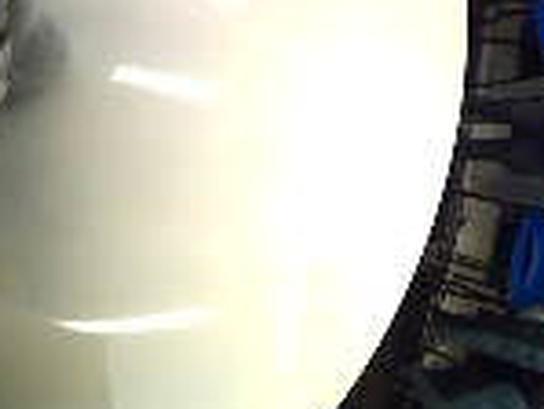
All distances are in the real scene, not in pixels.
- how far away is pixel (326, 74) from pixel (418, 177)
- Just about 16.8 cm.
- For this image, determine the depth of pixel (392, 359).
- It's roughly 173.5 cm from the lens.
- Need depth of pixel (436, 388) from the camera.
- Roughly 95.7 cm.
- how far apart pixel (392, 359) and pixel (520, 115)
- About 181.5 cm.
